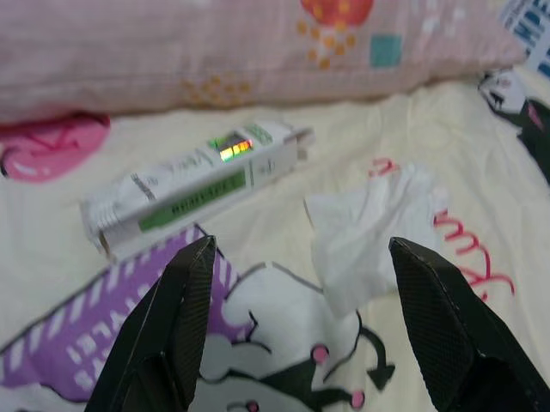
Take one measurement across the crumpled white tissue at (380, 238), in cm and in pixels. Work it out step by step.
Real size: about 8.2 cm
Opposite edges: (312, 261), (432, 222)
Size in pixels = sqrt((432 - 312)^2 + (261 - 222)^2) = 126 px
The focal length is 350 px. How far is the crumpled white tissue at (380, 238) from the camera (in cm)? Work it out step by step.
Distance = focal length * real size / size in pixels = 350 * 8.2 / 126 = 22.8 cm
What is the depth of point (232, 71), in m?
0.255
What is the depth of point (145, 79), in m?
0.231
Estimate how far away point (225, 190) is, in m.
0.233
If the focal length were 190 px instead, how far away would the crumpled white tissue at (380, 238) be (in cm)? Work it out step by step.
Distance = focal length * real size / size in pixels = 190 * 8.2 / 126 = 12.4 cm
